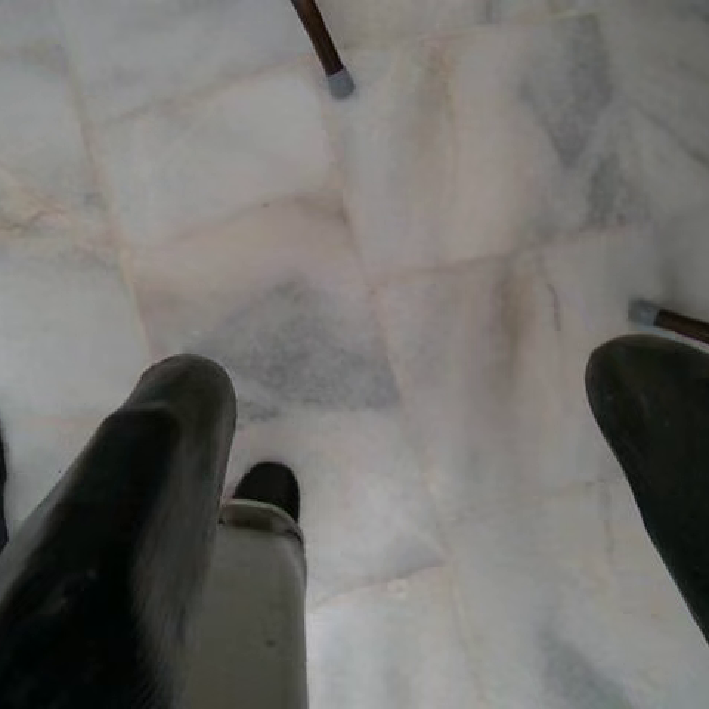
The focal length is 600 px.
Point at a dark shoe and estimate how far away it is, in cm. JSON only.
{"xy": [271, 483], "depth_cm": 61.0}
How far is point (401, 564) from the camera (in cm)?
64.3
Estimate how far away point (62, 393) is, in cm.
64.5
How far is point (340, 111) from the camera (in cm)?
67.6
